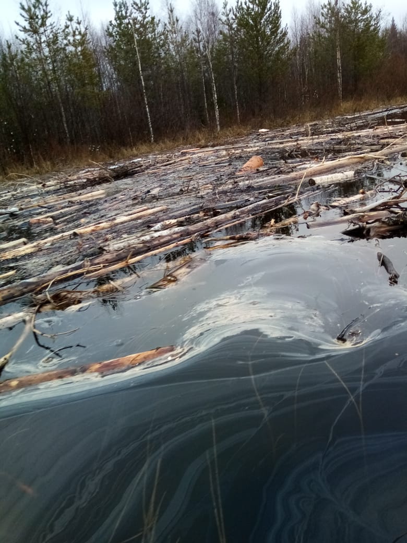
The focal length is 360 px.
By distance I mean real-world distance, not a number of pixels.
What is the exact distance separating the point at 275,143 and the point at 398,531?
36.1 ft

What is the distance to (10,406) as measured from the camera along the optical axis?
193cm

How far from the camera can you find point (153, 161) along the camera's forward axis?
11.1 m

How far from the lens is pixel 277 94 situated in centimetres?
2328

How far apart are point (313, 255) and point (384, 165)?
426cm

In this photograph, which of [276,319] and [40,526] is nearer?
[40,526]

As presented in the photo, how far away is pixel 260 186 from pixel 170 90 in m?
20.0

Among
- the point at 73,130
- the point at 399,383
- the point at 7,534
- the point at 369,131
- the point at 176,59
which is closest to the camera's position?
the point at 7,534

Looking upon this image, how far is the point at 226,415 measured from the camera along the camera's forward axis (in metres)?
1.69

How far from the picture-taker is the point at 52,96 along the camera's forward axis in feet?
62.1

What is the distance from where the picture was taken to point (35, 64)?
19312 mm

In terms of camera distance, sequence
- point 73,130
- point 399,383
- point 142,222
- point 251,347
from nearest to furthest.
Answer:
point 399,383 < point 251,347 < point 142,222 < point 73,130

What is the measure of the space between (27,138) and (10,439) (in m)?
17.0

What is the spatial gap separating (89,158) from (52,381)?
14220 mm

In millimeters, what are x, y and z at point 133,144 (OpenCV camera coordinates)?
(-3371, -6149, 17438)

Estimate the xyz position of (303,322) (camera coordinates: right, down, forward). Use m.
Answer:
(0.63, 0.32, 2.25)

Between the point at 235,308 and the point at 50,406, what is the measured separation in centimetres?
129

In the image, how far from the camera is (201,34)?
2191 cm

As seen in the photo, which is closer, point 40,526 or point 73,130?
point 40,526

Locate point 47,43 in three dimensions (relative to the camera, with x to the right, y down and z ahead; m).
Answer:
(-8.28, -12.14, 19.16)

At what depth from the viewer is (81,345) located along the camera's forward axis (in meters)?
2.41

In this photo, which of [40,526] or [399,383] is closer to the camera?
[40,526]

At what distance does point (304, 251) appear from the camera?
10.8 ft
